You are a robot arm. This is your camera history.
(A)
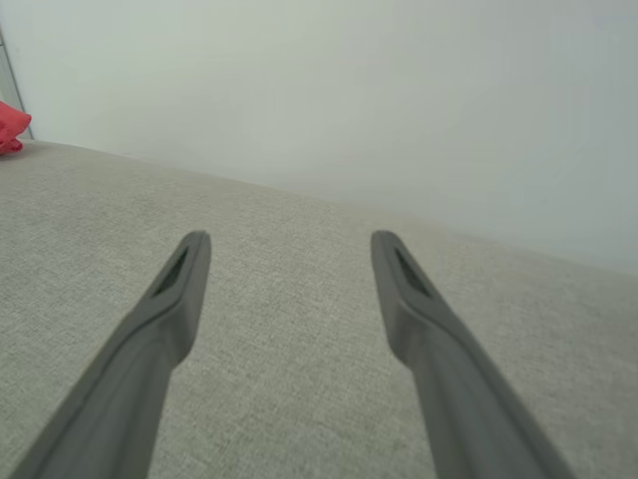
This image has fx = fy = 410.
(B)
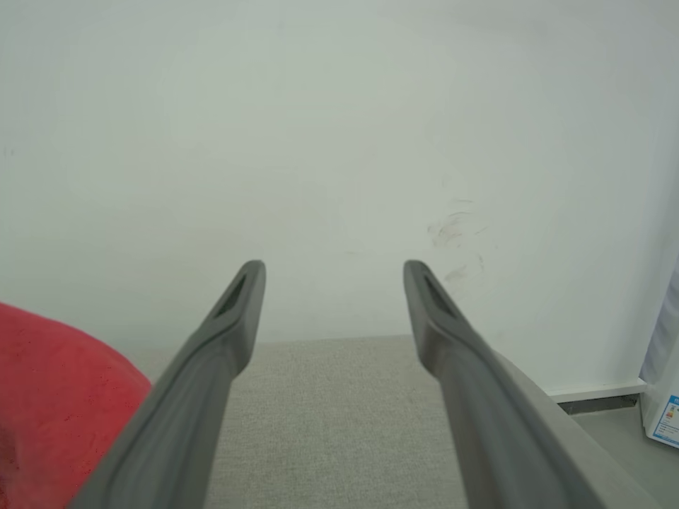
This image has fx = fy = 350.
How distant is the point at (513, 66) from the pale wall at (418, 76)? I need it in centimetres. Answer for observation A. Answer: about 9.3 cm
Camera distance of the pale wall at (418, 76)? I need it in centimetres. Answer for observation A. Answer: about 44.1 cm
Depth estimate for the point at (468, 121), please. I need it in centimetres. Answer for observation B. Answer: about 58.7 cm
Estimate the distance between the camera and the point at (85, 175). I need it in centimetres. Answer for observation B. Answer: about 52.7 cm
